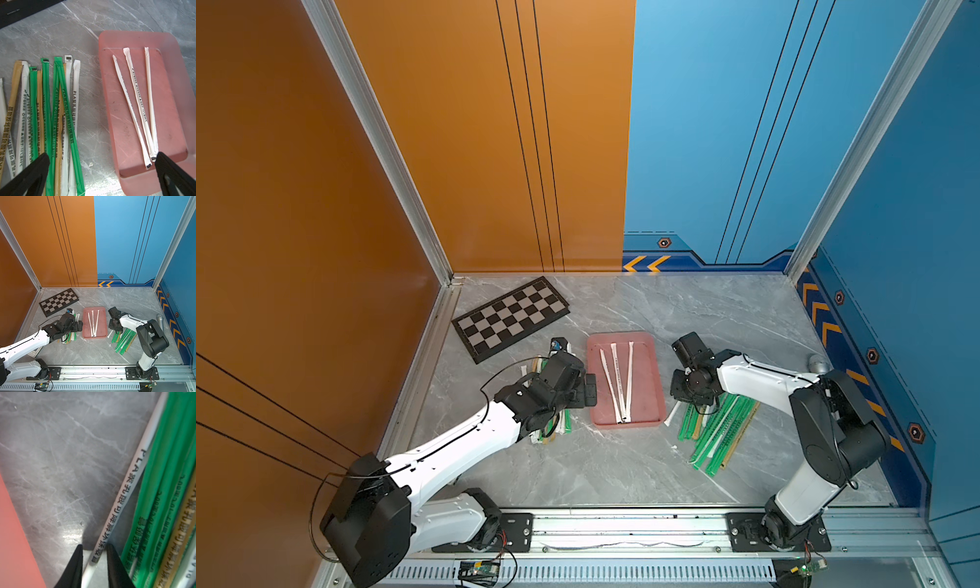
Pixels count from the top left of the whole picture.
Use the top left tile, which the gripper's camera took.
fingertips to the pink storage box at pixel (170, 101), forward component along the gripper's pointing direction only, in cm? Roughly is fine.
Close to 16 cm.

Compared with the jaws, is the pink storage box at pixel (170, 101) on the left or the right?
I'd say right.

